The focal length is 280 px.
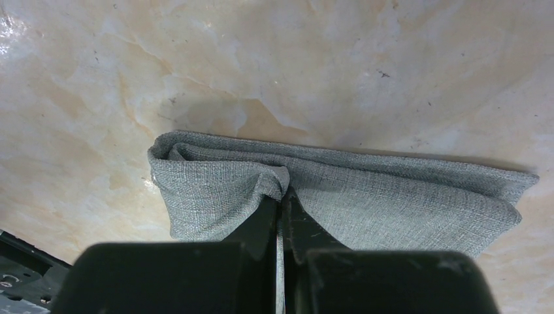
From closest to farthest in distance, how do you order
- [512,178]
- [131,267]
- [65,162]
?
[131,267], [512,178], [65,162]

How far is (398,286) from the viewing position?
0.099ft

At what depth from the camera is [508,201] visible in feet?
0.45

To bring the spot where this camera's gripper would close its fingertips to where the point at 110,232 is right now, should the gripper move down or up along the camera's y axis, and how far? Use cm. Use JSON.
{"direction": "down", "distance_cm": 3.7}

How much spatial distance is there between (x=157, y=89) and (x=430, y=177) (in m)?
0.13

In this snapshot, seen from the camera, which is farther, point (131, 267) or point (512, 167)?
point (512, 167)

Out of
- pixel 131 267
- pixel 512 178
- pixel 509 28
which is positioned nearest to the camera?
pixel 131 267

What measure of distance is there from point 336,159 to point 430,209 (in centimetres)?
5.0

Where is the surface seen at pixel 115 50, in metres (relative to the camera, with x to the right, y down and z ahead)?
(-0.067, -0.043, 0.113)

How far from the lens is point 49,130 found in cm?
14.6

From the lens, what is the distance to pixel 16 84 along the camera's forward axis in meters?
0.13

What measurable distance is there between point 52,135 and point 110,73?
0.199ft

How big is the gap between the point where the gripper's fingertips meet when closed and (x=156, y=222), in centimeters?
9.9

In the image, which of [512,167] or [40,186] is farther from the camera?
[40,186]

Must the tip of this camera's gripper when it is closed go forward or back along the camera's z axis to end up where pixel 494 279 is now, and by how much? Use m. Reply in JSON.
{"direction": "forward", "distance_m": 0.042}

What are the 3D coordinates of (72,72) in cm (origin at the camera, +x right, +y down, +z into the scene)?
(-9.1, -3.7, 12.2)

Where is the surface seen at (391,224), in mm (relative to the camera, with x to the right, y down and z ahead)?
(58, 36, 150)

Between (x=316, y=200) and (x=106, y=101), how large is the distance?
4.43 inches

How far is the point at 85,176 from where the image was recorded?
16.8 centimetres

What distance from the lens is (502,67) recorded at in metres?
0.10

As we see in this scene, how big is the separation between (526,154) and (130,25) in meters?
0.17

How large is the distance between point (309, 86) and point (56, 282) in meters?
0.32

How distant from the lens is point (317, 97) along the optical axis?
0.12m

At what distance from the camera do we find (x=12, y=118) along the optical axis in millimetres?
143

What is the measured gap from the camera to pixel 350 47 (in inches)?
4.02

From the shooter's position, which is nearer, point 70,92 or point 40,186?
point 70,92

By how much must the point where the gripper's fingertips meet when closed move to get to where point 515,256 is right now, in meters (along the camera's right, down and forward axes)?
(0.144, 0.042, 0.022)
